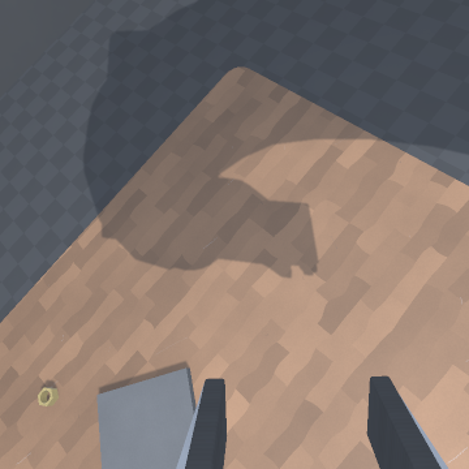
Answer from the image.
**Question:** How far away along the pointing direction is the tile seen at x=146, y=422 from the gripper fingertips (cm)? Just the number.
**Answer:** 8.4

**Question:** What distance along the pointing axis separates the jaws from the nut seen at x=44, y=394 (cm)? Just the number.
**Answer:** 11.0

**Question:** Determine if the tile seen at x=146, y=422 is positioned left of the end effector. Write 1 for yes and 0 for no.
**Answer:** 1

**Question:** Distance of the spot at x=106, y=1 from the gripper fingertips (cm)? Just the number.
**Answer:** 39.2

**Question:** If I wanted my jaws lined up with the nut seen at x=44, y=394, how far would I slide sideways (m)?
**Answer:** left: 0.139

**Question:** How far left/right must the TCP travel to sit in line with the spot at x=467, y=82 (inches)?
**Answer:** right: 4.4

